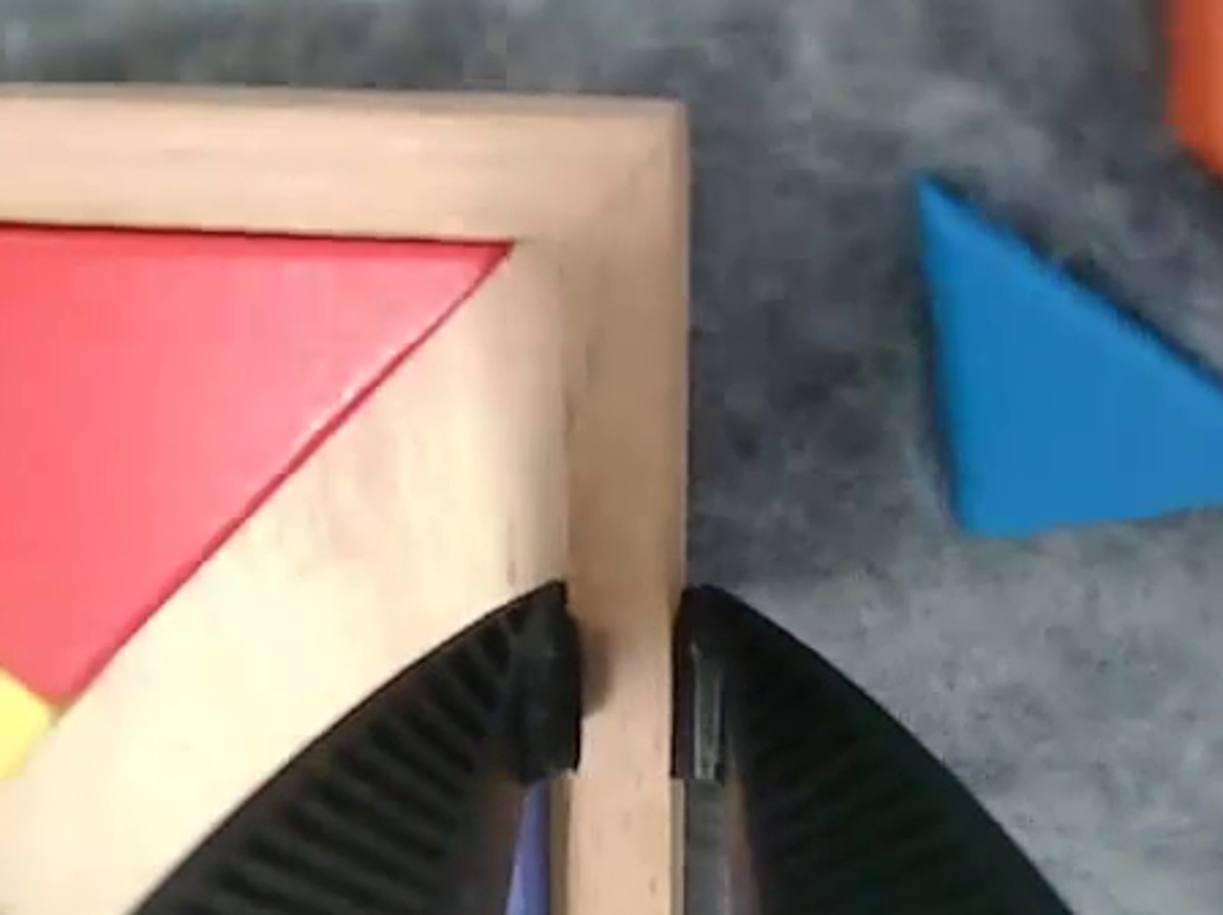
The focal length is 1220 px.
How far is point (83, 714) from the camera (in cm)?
13.3
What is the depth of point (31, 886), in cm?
14.1
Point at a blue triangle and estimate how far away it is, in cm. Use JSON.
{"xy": [1077, 390], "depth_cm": 10.9}
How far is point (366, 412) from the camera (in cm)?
12.1
